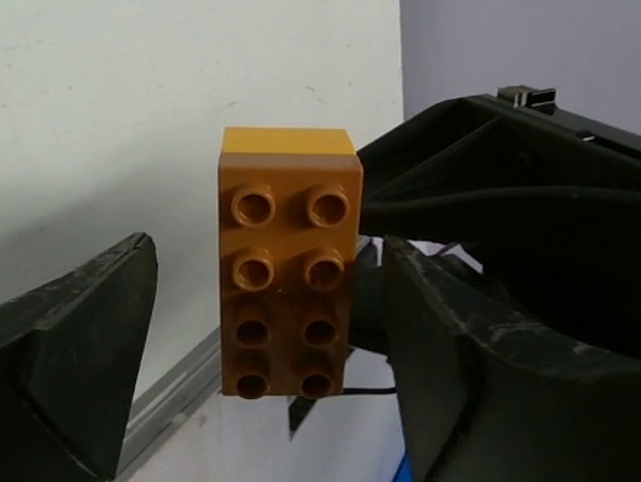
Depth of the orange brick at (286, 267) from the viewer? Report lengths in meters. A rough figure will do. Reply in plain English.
The z-distance from the camera to the orange brick at (286, 267) is 0.13 m.

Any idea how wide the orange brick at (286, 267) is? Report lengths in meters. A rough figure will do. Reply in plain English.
The real-world width of the orange brick at (286, 267) is close to 0.03 m.

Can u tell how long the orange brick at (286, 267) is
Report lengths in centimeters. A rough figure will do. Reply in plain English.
In the real world, the longest dimension of the orange brick at (286, 267) is about 7 cm.

